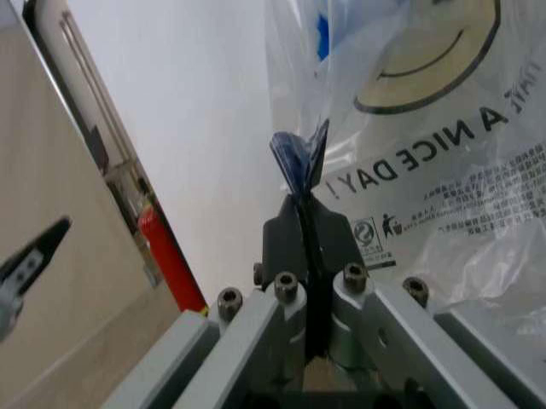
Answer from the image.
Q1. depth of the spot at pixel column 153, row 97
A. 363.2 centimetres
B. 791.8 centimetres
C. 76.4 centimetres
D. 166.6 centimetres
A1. C.

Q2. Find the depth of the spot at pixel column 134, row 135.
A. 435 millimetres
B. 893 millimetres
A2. B.

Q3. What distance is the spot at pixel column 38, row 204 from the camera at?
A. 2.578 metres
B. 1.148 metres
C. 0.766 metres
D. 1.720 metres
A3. D.

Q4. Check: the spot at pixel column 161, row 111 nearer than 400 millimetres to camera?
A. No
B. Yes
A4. A.

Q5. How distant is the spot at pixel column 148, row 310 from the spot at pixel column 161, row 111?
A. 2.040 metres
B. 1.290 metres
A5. B.

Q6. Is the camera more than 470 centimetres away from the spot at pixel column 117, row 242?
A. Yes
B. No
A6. B.

